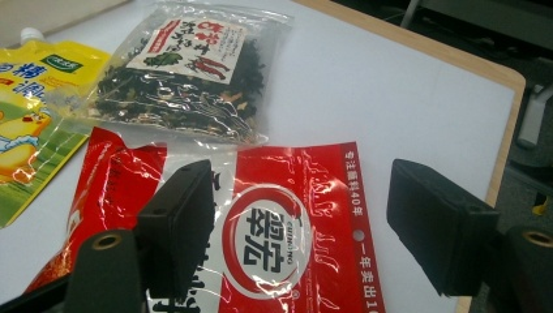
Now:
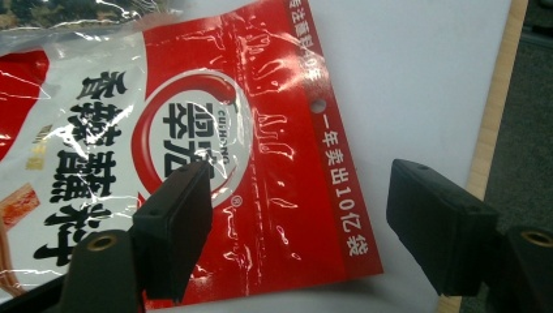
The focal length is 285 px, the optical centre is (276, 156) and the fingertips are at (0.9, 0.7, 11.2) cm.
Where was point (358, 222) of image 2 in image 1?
out of view
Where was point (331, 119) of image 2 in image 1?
[367, 248]
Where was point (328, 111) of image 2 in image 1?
[365, 241]
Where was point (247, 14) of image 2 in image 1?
[313, 153]
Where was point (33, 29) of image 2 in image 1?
[160, 127]
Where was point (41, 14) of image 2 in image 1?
[169, 119]
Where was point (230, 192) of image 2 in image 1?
[291, 286]
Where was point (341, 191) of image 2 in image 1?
[370, 303]
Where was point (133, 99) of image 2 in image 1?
[225, 197]
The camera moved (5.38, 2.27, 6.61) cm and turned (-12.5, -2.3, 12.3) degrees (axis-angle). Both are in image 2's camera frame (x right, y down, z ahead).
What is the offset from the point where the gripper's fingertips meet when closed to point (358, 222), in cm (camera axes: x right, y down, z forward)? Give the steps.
Match in image 1: out of view, so can't triangulate
Estimated depth ≈ 12.2 cm
Right of the camera = (x - centre x) · depth / focal length = (358 - 276) · 12.2 / 285 = 3.5 cm
Down from the camera = (y - centre y) · depth / focal length = (222 - 156) · 12.2 / 285 = 2.8 cm
From the fingertips = (right, down, depth) - fingertips = (3.5, 2.8, 12.2) - (0.9, 0.7, 11.2) = (2.6, 2.1, 1.0) cm
Between the fingers? no
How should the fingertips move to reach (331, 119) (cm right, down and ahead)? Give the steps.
Match in image 1: (367, 248)
Lens distortion: small
Without the rotation = (367, 248) rotated by (12.5, 2.3, -12.3) degrees = (387, 162)
Parallax in x = 387 - 331 = 56 px
Pixels from centre = 387 - 276 = 111 px
Depth = (focal length · move right - pixels from centre · move ahead) / parallax = (285 · 5.38 - 111 · 6.61) / 56 = (1533.3 - 733.71) / 56 = 799.59 / 56 = 14.3 cm
Right of the camera = (x - centre x) · depth / focal length = (331 - 276) · 14.3 / 285 = 2.8 cm
Down from the camera = (y - centre y) · depth / focal length = (119 - 156) · 14.3 / 285 = -1.9 cm
From the fingertips = (right, down, depth) - fingertips = (2.8, -1.9, 14.3) - (0.9, 0.7, 11.2) = (1.9, -2.6, 3.1) cm
Between the fingers? no
